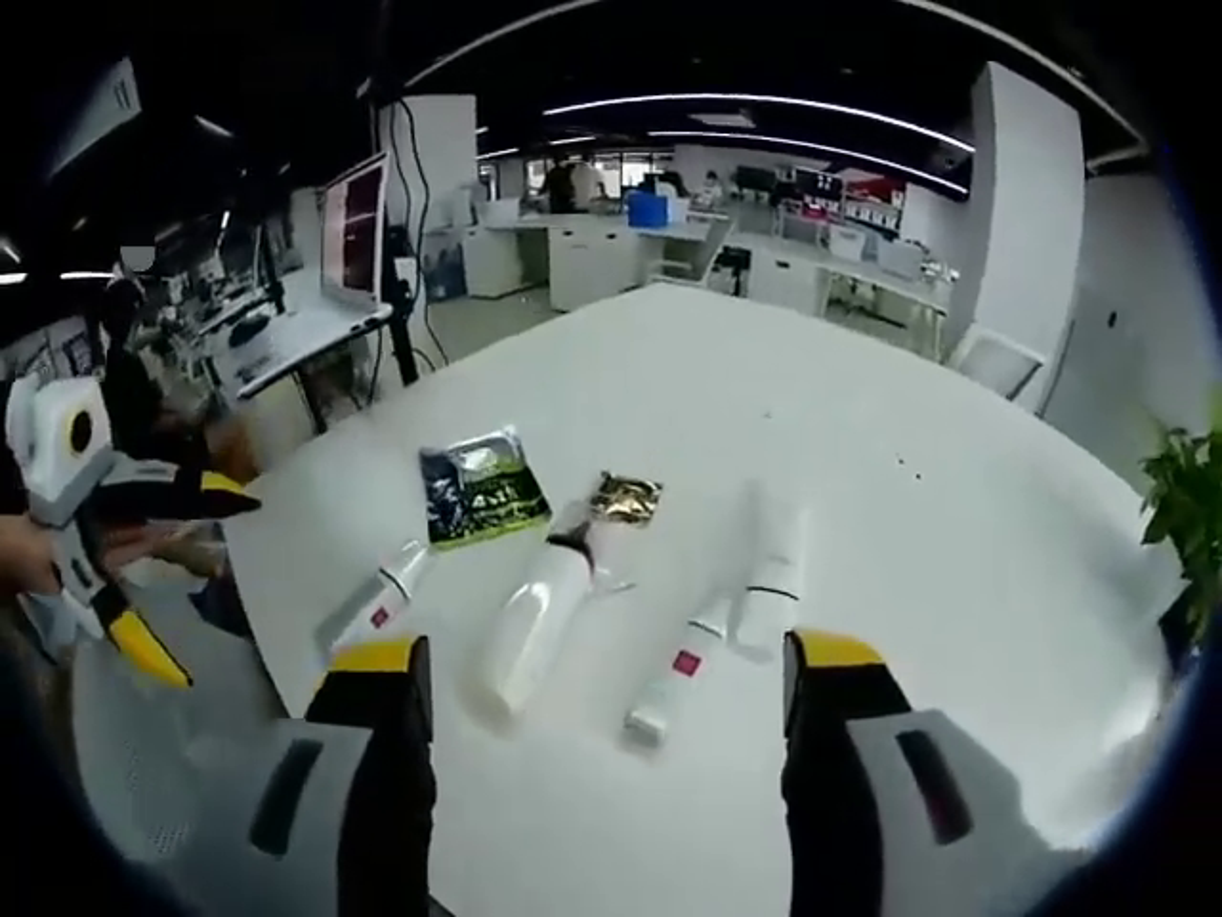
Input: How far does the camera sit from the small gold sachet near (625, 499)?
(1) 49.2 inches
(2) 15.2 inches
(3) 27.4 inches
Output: (2)
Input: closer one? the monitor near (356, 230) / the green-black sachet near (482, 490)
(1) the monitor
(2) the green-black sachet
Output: (2)
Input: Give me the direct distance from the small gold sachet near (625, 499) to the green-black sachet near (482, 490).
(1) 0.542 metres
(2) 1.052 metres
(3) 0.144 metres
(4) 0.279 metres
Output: (3)
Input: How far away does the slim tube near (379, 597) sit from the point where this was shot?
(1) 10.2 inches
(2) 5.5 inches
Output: (1)
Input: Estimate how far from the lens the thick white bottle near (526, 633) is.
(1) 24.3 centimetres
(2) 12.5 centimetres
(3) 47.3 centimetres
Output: (1)
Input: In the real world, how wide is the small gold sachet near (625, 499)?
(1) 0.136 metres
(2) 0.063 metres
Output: (2)
